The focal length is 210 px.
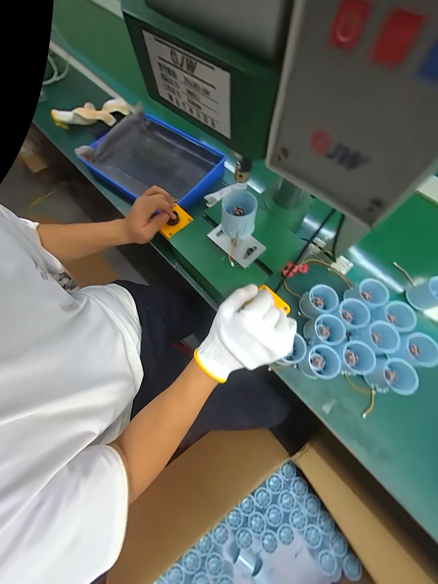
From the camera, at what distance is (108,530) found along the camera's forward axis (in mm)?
223

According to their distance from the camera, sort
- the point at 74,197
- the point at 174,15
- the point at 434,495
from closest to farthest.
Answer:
the point at 174,15 < the point at 434,495 < the point at 74,197

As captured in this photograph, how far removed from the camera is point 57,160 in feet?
3.896

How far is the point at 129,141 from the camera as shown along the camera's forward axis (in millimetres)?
581

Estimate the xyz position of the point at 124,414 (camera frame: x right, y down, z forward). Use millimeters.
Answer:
(-203, 264, 445)

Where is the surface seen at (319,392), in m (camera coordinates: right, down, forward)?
(0.179, 0.180, 0.371)

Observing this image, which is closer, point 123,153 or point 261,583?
point 123,153

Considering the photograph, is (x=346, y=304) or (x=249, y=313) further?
(x=346, y=304)

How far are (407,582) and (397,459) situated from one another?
494 mm

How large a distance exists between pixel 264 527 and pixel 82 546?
754 millimetres

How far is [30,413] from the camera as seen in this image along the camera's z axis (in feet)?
0.635

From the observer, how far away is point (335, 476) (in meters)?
0.571

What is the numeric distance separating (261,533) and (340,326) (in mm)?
777

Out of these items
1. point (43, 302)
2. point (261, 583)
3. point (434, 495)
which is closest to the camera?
point (43, 302)

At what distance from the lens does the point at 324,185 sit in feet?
0.434

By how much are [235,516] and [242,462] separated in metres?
0.242

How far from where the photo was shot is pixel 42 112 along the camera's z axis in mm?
603

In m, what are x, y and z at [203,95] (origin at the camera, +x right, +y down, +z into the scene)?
(-0.010, -0.127, 0.133)

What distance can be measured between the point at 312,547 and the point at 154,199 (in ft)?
3.652

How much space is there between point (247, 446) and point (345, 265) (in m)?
0.607

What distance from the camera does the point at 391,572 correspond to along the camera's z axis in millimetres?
507

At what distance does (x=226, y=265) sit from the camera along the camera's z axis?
0.391 m

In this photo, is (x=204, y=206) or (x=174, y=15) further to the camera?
(x=204, y=206)
